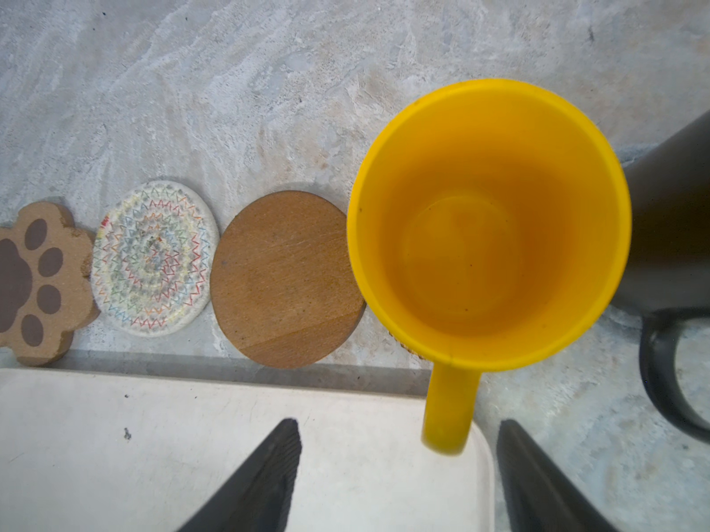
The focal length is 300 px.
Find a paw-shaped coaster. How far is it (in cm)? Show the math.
Location: (43, 252)
Edge pixels: (46, 202), (46, 362)
Size in the image = 362 - 202 = 160 px
Physical size: about 11.7 cm
Distance from the camera = focal length * physical size / size in the image = 300 * 11.7 / 160 = 21.9 cm
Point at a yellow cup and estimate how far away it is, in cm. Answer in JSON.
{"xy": [490, 215], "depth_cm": 17.3}
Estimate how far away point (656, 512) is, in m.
0.165
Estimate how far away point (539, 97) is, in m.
0.086
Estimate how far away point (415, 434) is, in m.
0.183
